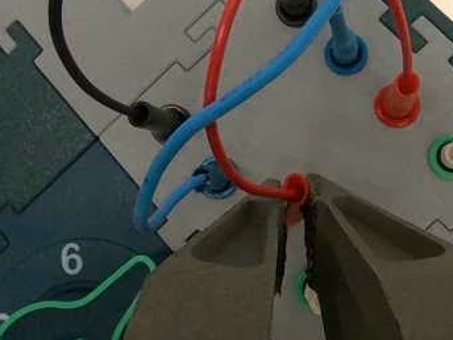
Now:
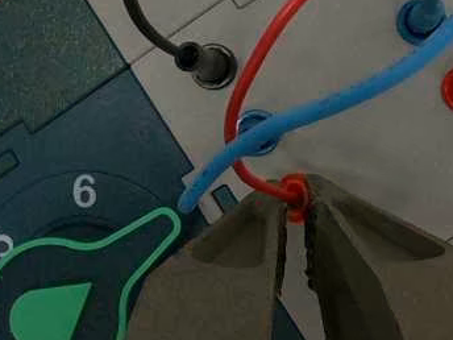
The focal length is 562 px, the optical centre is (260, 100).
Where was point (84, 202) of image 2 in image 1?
[73, 269]
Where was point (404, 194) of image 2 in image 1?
hidden
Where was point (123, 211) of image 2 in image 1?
[107, 270]
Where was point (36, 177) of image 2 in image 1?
[26, 253]
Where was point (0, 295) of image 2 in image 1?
out of view
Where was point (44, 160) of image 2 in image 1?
[31, 236]
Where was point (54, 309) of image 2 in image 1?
out of view
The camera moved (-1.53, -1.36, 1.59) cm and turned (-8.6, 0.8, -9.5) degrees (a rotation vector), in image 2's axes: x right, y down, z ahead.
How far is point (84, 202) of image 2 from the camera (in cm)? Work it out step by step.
In image 1: (73, 269)
Lens distortion: small
Corrected for the turn = (73, 269) rotated by (8.6, -0.8, 9.5) degrees = (52, 149)
Parallax in y = 149 - 202 = -53 px
Pixels from centre = 149 - 100 = 49 px
Depth = (focal length * move down - pixels from centre * move ahead) / parallax = (562 * (-1.36) - 49 * 1.59) / (-53) = (-764.32 - 77.91) / (-53) = -842.23 / (-53) = 15.9 cm
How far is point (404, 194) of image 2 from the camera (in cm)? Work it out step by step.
In image 1: hidden, so can't triangulate
Estimated depth: about 14.9 cm
